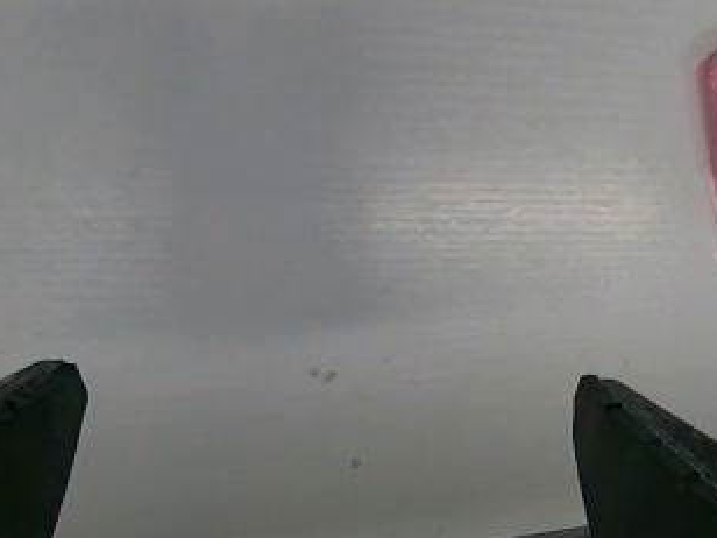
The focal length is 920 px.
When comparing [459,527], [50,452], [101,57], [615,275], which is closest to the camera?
[50,452]

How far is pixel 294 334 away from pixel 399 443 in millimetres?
61

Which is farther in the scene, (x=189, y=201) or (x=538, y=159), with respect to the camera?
(x=538, y=159)

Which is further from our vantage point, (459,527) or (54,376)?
(459,527)

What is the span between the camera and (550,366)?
1.045 feet

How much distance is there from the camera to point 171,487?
29.5 centimetres

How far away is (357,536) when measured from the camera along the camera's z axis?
1.076 ft

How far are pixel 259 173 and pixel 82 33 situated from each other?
5.9 cm

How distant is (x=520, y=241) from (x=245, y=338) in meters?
0.09

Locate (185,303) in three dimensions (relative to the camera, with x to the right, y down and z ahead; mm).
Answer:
(-50, 10, 267)

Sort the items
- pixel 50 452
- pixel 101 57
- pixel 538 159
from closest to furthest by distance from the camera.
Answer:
pixel 50 452 < pixel 101 57 < pixel 538 159

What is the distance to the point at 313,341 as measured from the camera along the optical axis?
0.28 m

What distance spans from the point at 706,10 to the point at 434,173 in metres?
0.10

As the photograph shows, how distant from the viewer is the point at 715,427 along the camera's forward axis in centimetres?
35.7

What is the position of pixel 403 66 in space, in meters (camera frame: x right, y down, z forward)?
(0.013, -0.056, 0.255)

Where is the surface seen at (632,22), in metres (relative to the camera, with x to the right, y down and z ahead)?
(0.080, -0.072, 0.269)

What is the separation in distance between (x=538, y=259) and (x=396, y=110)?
73mm

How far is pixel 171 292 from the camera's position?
264 mm

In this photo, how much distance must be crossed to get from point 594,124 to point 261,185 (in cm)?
10.4

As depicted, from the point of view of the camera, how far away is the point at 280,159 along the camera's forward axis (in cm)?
25.6

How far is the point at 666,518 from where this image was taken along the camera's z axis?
104mm

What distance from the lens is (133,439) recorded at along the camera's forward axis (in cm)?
28.2

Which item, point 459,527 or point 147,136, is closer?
point 147,136
